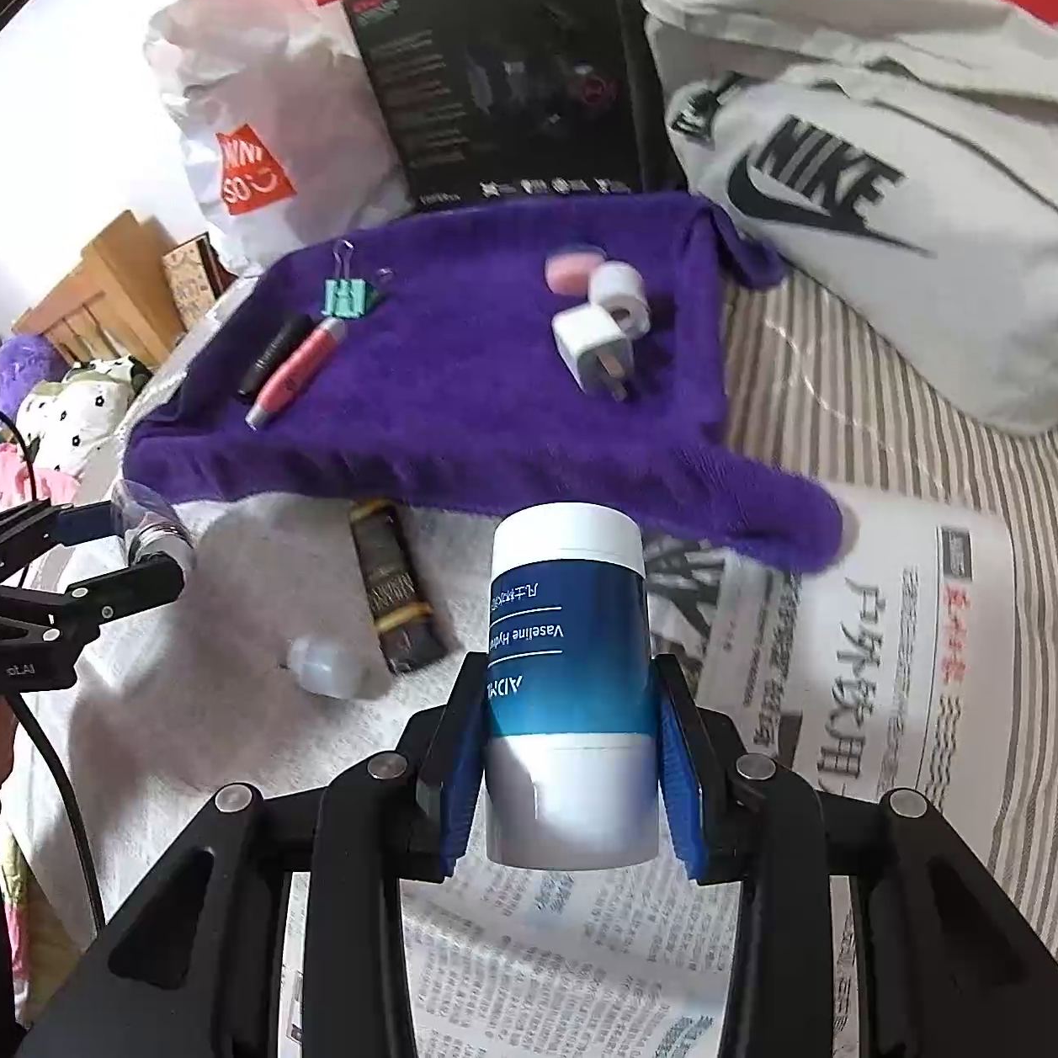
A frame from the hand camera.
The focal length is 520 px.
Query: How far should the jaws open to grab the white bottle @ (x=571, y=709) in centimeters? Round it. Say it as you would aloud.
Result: three centimetres
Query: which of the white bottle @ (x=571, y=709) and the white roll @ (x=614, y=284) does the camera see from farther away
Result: the white roll
